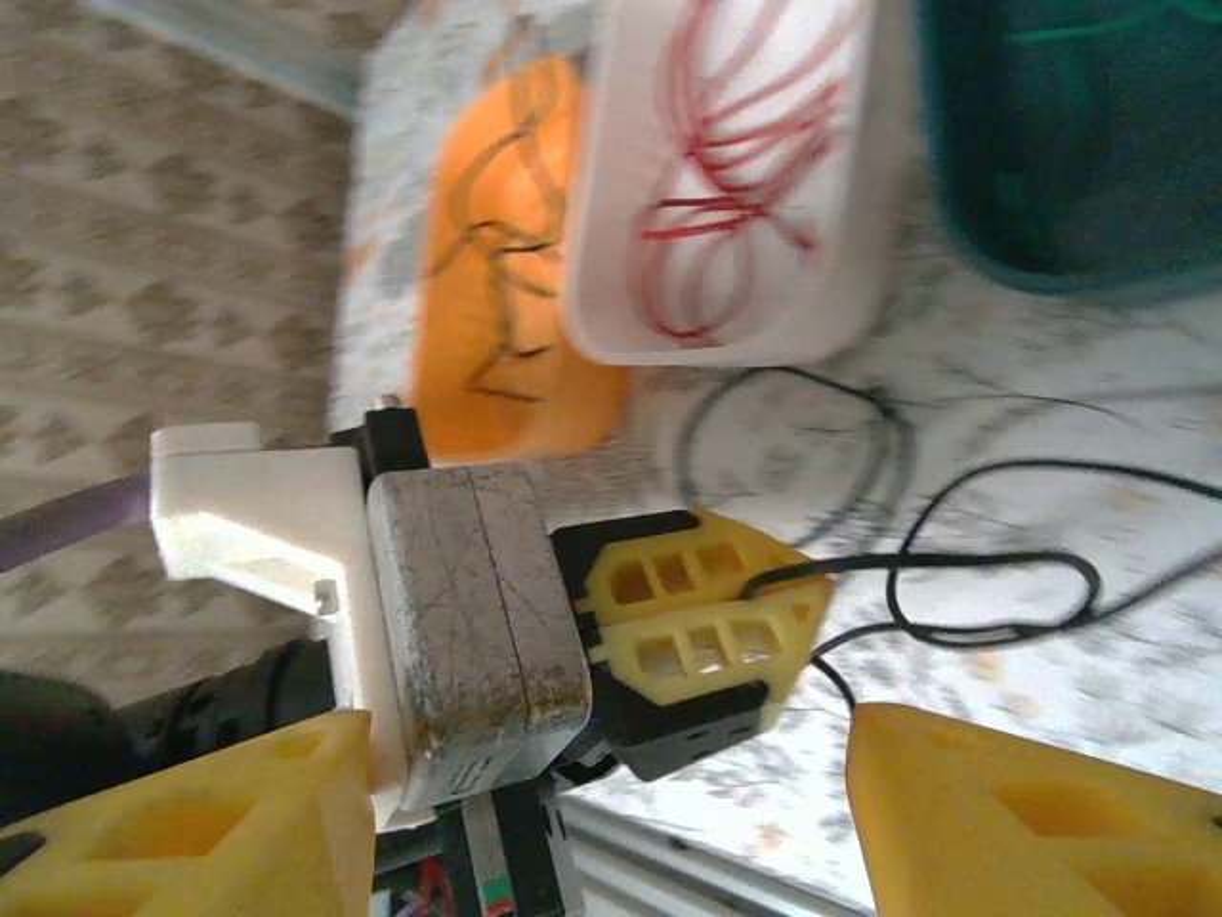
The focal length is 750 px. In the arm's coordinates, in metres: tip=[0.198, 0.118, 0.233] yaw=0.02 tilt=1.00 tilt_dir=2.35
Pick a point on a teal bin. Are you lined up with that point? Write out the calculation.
Teal bin: at (1075, 113)
Where the gripper would land if lowered vertically: (1124, 656)
Error right in the picture ~ 0.014 m (measured in the arm's xy plane; from this camera angle, the point appears left of the landing spot)
Error up in the picture ~ 0.194 m
Picture right, in the arm's axes = (cos(yaw), sin(yaw)) = (cos(0.02), sin(0.02)) = (1.000, 0.020)
Picture up, in the arm's axes = (-sin(yaw), cos(yaw)) = (-0.020, 1.000)
Move = error right * picture right + error up * picture up = 0.014 * (1.000, 0.020) + 0.194 * (-0.020, 1.000) = (0.010, 0.194) m
Target = tip + move = (0.198, 0.118) + (0.010, 0.194) = (0.208, 0.312) m
Length of the move = sqrt(0.010**2 + 0.194**2) = 0.194 m
Lined up (within 0.02 m)? 0.194 >= 0.02, so no
